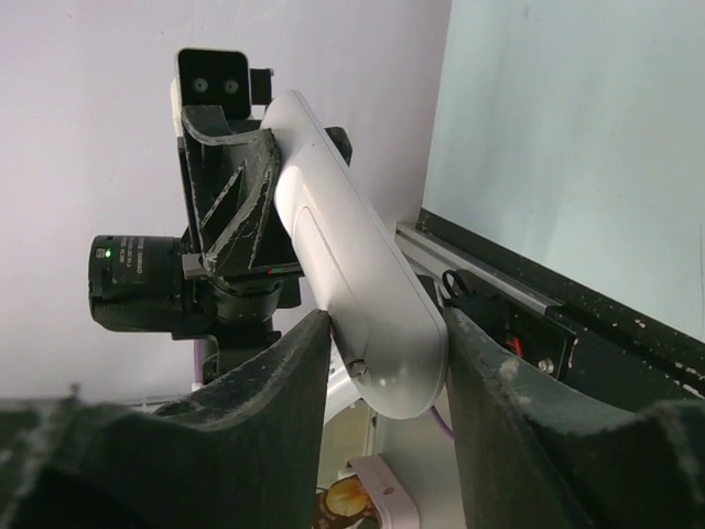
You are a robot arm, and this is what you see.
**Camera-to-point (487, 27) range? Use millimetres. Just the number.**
537

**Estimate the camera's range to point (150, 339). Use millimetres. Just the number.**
705

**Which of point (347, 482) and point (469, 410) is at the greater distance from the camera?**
point (347, 482)

